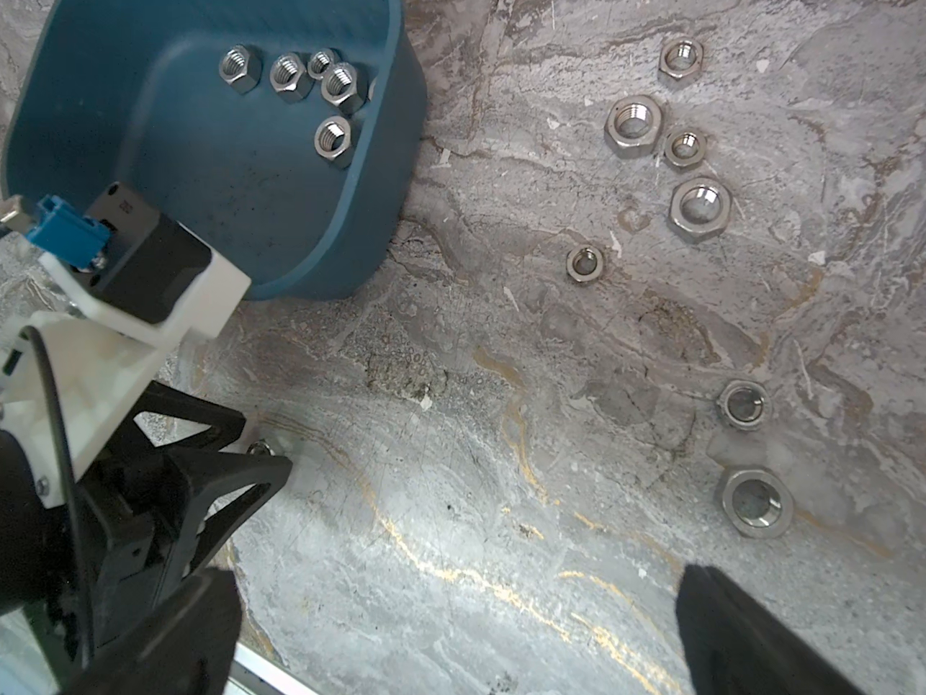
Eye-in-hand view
What move in the plane perpendicular to the gripper's axis makes the tool tip face the teal storage box at pixel (x=157, y=114) head-on? No need to be exact. Reply in plain English. 218 millimeters left and 55 millimeters up, then it's aligned.
Along the gripper's pointing direction, would the teal storage box at pixel (x=157, y=114) lie beyond a 200 millimeters advance? True or false? true
